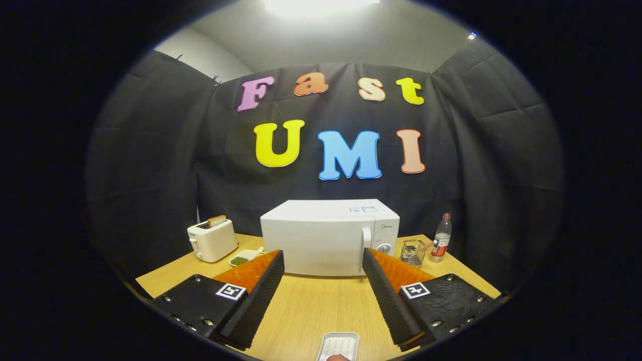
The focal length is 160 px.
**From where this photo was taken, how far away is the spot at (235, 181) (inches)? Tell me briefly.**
I'd estimate 34.4 in.

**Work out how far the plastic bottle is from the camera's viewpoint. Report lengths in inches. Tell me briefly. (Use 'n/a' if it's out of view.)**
The depth is 17.0 in.

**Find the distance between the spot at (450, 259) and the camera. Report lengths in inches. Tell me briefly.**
16.4 in.

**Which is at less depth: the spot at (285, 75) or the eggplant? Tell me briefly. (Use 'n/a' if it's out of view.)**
n/a

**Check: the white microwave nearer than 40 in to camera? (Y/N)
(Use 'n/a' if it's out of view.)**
Y.

